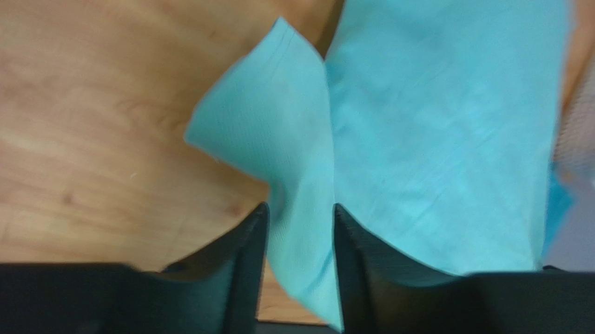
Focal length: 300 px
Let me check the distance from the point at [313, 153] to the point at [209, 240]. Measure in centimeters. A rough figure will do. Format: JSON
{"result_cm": 15}
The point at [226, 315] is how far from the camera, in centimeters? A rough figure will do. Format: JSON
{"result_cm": 7}
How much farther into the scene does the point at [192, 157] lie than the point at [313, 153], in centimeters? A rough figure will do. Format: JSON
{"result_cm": 6}
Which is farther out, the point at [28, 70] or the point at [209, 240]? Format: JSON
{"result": "point at [209, 240]"}
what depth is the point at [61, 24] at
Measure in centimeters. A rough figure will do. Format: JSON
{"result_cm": 19}
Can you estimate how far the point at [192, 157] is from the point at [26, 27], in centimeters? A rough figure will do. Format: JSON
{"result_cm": 13}
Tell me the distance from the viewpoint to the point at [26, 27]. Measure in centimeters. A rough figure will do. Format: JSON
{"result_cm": 19}
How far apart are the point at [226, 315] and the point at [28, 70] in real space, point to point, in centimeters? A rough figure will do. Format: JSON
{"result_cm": 22}
